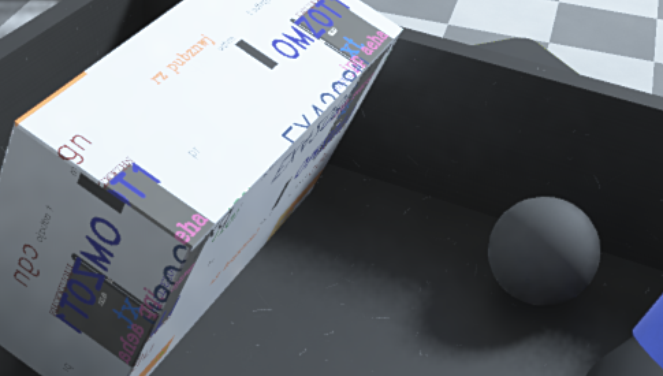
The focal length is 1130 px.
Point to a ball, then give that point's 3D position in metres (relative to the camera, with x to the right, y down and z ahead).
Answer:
(544,250), at (0.080, 0.024, 0.431)

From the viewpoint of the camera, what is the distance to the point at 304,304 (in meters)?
0.445

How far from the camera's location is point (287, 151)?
374 millimetres

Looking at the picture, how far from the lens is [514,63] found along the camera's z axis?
471 mm

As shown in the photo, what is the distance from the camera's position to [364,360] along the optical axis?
0.421m

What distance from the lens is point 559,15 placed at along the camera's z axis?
2.265 feet

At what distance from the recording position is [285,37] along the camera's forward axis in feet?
1.356

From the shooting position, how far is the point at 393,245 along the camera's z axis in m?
0.482

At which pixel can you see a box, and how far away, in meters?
(168, 172), 0.340 meters

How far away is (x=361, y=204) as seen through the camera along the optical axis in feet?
1.657
